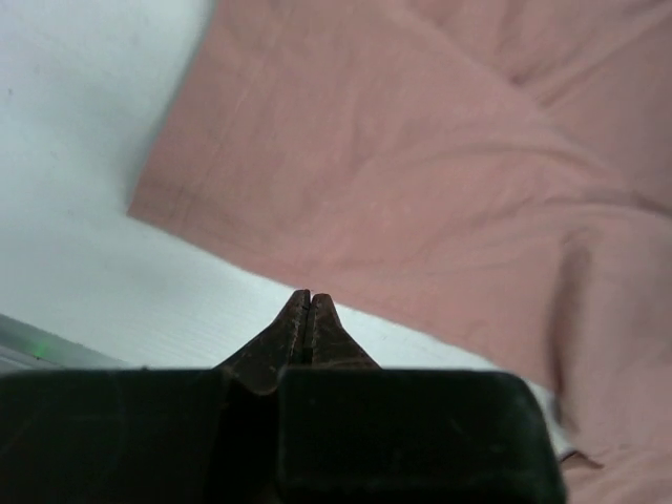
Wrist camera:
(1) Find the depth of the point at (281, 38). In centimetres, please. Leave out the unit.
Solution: 18.0
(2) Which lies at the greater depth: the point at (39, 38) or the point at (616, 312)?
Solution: point at (616, 312)
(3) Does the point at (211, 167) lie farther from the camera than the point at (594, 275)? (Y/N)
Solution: N
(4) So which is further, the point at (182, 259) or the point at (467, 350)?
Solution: point at (467, 350)
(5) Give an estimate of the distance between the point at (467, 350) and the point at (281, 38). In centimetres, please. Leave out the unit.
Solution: 21.2
